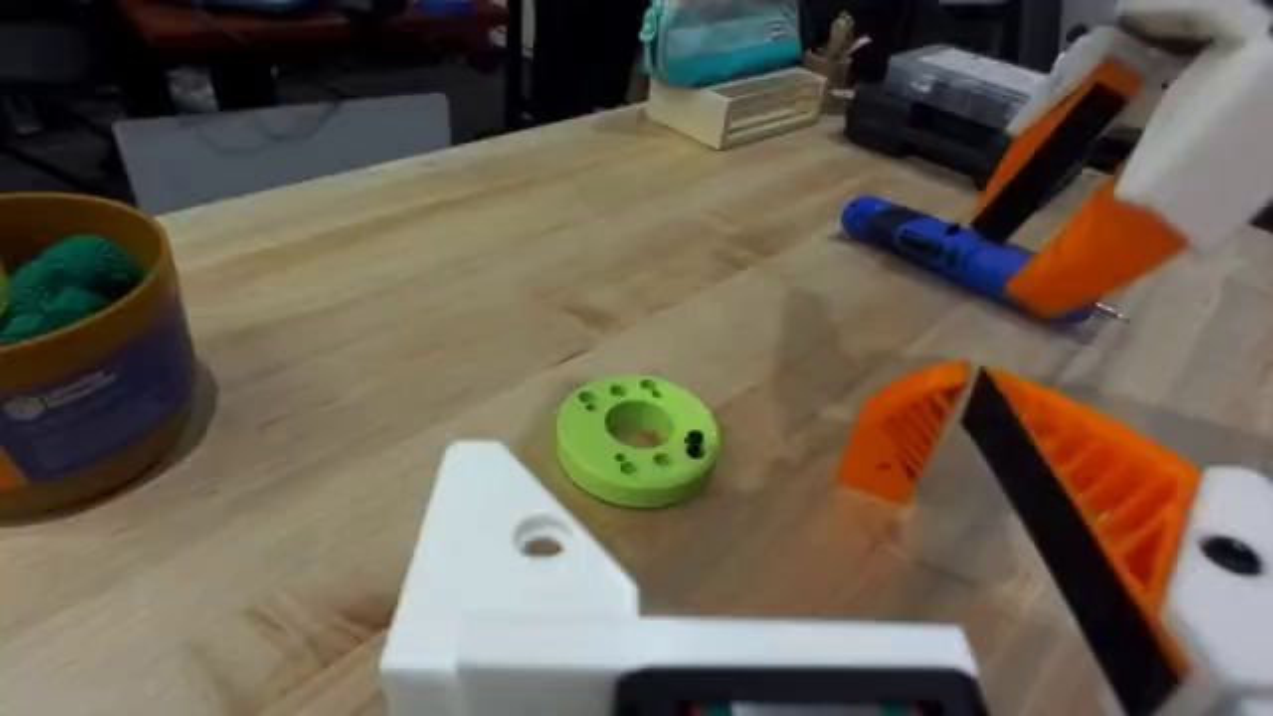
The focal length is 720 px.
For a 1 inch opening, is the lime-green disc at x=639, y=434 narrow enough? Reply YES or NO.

NO

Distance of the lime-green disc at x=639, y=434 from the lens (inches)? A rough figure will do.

16 inches

